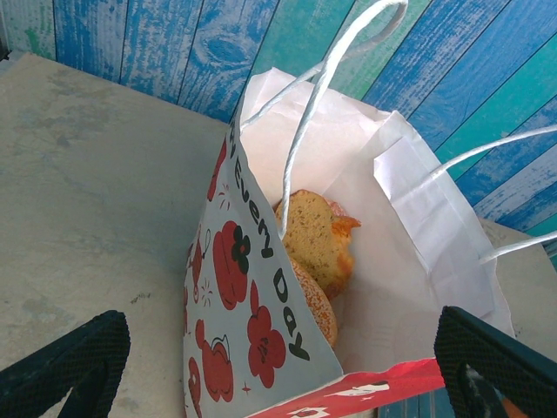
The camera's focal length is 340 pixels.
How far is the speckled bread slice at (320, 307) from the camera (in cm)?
28.1
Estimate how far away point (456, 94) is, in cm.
56.3
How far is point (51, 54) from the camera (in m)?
0.519
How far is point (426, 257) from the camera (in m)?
0.258
